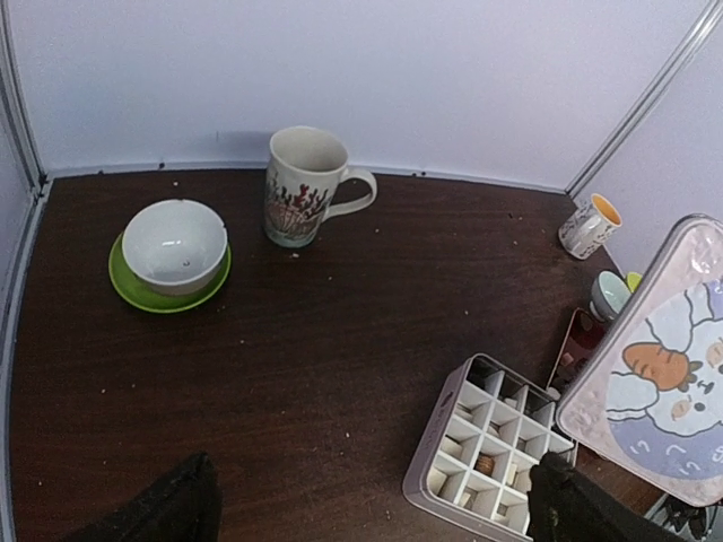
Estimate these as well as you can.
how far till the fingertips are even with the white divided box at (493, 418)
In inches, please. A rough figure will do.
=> approximately 10 in
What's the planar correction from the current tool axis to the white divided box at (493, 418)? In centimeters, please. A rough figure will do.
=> 14 cm to the right / 23 cm down
